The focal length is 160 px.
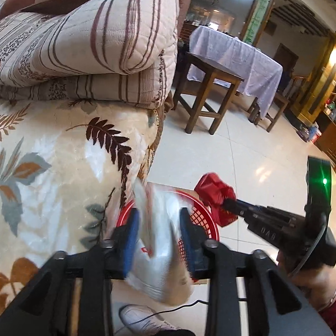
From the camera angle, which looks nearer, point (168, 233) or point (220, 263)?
point (220, 263)

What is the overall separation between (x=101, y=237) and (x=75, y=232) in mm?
45

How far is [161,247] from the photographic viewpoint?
0.102m

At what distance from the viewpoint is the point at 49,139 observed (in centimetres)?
21.8

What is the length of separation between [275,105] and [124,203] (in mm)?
2344

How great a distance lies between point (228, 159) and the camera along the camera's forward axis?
103.7 cm

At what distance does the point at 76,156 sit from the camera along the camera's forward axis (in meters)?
0.217

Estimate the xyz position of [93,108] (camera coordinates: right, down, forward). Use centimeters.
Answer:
(-15.3, -12.3, 29.6)

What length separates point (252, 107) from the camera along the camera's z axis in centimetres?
176.7

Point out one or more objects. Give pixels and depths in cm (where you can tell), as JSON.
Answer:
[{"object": "white plastic bag", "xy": [160, 248], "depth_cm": 10.2}, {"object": "wooden stool", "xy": [208, 82], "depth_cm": 82.4}, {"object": "cloth-covered table", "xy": [235, 53], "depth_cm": 115.9}, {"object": "red mesh basket", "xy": [209, 222]}, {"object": "leaf-print blanket", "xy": [42, 166], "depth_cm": 18.5}, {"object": "wrapper", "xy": [213, 193], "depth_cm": 21.0}]

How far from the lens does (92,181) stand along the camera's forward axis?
0.688ft

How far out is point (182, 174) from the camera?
2.742 ft

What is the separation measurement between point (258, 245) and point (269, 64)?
1.591 meters

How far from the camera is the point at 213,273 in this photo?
0.190 feet

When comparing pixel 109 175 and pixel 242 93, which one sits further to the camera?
pixel 242 93

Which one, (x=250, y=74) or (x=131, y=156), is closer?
(x=131, y=156)

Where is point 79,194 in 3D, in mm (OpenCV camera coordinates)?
(-116, 35, 190)

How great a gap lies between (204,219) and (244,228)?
1.677 feet
